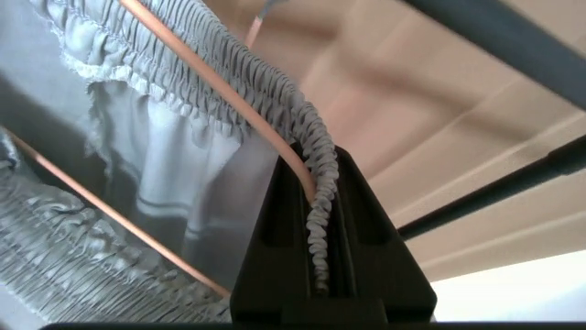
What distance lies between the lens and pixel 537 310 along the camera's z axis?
0.916 m

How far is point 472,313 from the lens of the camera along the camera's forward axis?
3.538 feet

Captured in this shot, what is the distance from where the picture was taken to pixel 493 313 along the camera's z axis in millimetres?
1021

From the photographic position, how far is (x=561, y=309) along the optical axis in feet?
2.851
